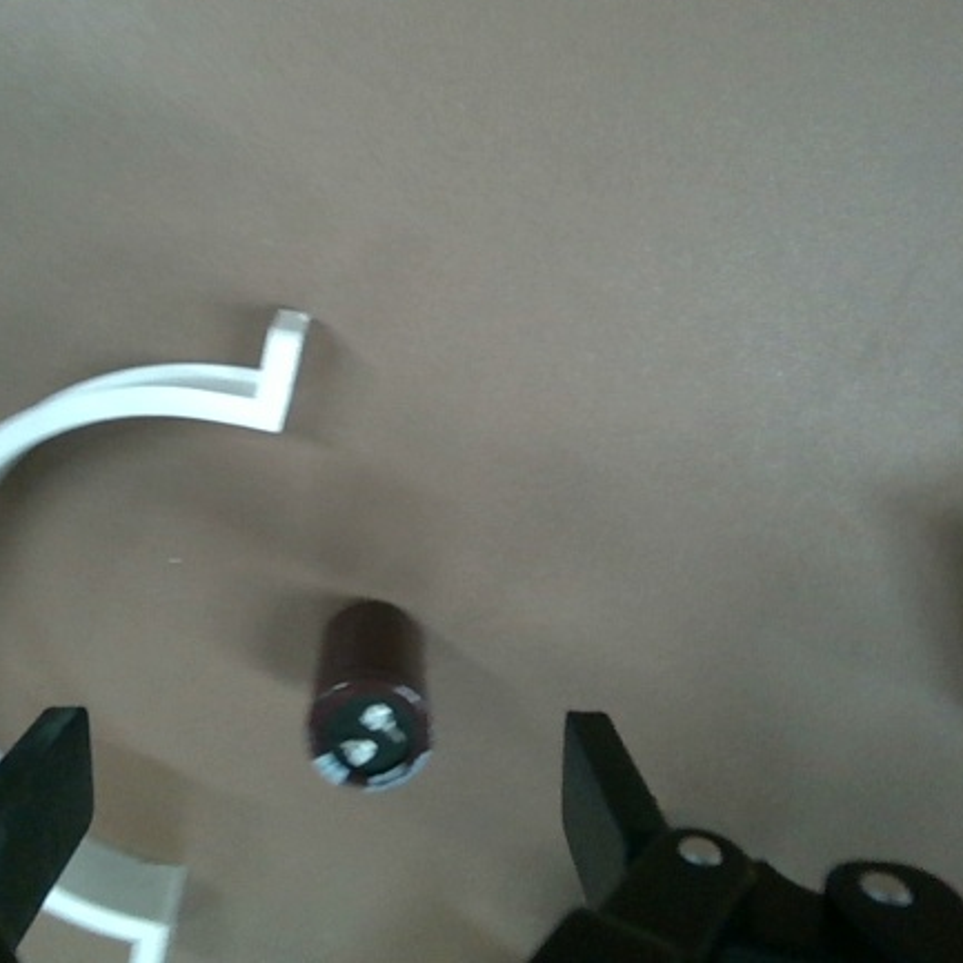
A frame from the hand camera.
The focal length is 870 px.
Prompt: If you read the photo like a line of Hebrew text, does the white curved clip at [114, 895] come before or after the middle?
Response: after

Prompt: After a horizontal flip of this frame, like a selfie preview, where would the white curved clip at [114, 895] appear: left or right?
Response: right

